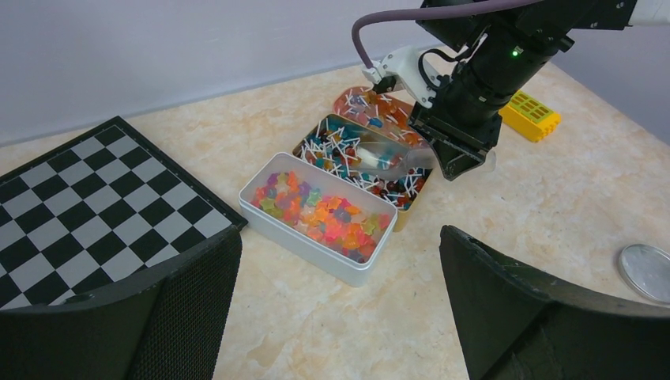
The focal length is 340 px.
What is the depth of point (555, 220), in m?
0.509
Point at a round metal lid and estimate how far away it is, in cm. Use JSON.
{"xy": [643, 259], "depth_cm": 46.8}
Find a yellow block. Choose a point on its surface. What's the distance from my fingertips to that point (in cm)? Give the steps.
Where the fingertips would meet: at (340, 234), depth ~ 14.9 cm
Yellow block: at (528, 116), depth ~ 60.2 cm
Forward = object depth - fingertip depth = 60.2 - 14.9 = 45.3 cm
Right of the fingertips ~ 33.5 cm
Down from the fingertips ~ -14.9 cm
Straight-line distance = sqrt(forward**2 + right**2 + down**2) = sqrt(45.3**2 + 33.5**2 + (-14.9)**2) = 58.3 cm
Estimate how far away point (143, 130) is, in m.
0.575
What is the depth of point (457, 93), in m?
0.351
